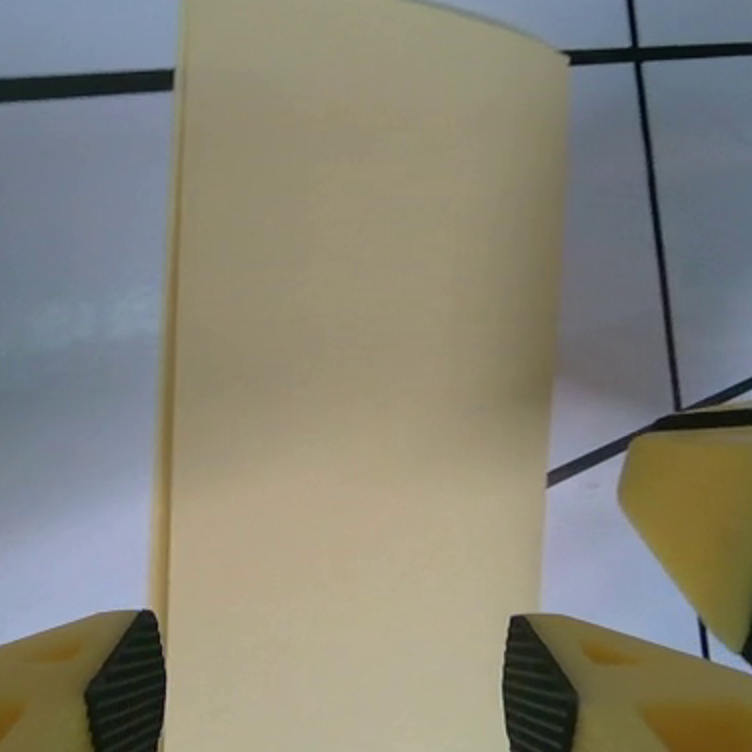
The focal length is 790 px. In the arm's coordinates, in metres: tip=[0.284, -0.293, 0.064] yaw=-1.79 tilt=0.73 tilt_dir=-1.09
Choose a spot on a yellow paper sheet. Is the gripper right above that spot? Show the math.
Yellow paper sheet: at (363, 305)
Going straight down, the gripper lands at: (152, 550)
Offset right in the image ≈ 0.046 m
Offset up in the image ≈ 0.044 m
Image right, in the arm's axes = (cos(yaw), sin(yaw)) = (cos(-1.79), sin(-1.79)) = (-0.217, -0.976)
Image up, in the arm's axes = (-sin(yaw), cos(yaw)) = (0.976, -0.217)
Move = offset right · image right + offset up · image up = 0.046 · (-0.217, -0.976) + 0.044 · (0.976, -0.217) = (0.033, -0.054) m
Target = tip + move = (0.284, -0.293) + (0.033, -0.054) = (0.317, -0.347) m
Length of the move = √(0.033² + (-0.054)²) = 0.063 m
Lined up (within 0.02 m)? 0.063 ≥ 0.02, so no
